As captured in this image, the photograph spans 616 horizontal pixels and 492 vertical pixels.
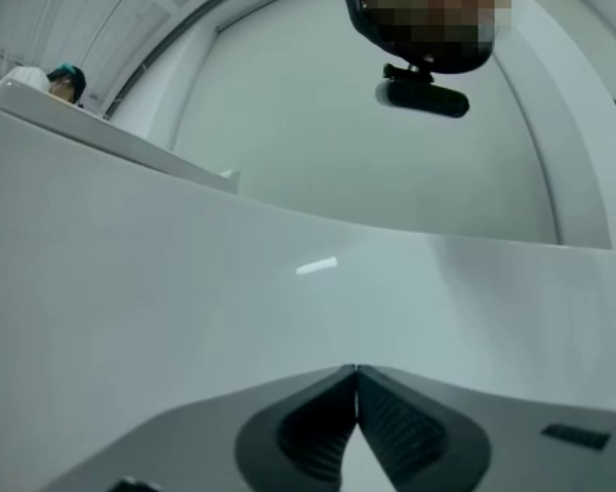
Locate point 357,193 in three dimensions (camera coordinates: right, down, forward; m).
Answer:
(0.132, -0.148, 0.561)

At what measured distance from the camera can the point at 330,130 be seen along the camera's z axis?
64.6 cm

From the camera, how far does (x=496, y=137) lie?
413 millimetres

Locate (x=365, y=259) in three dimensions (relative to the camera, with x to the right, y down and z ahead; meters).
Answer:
(0.083, 0.020, 0.294)

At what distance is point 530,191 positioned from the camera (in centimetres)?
35.5

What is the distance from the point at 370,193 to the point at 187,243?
1.475 feet

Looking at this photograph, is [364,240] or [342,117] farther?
[342,117]

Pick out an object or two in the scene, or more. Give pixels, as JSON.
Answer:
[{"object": "tub wall", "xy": [123, 283]}]

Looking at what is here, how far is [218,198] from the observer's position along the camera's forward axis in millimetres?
271

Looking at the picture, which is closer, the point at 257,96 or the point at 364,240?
the point at 364,240

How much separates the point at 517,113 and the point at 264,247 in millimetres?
804

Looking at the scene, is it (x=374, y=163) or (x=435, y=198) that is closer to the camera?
(x=435, y=198)

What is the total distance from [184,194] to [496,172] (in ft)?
2.206

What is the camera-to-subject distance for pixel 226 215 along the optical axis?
27.4cm

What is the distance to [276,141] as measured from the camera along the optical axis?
73.9 centimetres

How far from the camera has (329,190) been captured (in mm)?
602

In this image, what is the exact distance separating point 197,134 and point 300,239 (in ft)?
3.529

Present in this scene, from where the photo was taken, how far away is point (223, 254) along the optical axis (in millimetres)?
271
